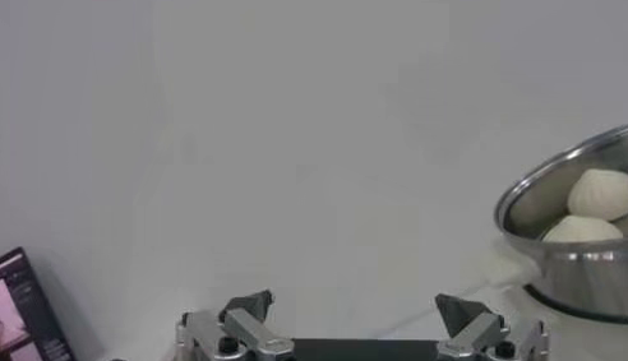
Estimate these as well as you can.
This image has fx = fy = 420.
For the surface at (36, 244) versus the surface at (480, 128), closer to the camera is the surface at (480, 128).
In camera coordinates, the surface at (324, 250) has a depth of seventy-six centimetres.
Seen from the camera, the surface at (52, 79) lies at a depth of seventy-six centimetres.
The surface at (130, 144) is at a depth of seventy-seven centimetres.
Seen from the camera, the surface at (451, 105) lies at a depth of seventy centimetres.
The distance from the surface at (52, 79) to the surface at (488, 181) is seventy-eight centimetres.
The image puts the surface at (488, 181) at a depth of seventy-one centimetres.
